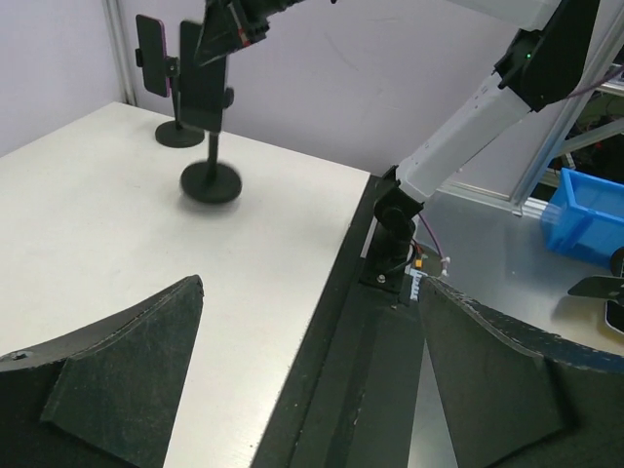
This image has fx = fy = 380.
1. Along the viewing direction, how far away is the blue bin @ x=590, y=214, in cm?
67.2cm.
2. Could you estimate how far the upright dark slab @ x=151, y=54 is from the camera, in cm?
73.3cm.
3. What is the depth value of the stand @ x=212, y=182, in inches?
28.4in.
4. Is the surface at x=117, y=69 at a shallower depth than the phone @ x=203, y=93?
No.
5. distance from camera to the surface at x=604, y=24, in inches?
24.8in.
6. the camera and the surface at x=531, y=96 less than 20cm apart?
No.
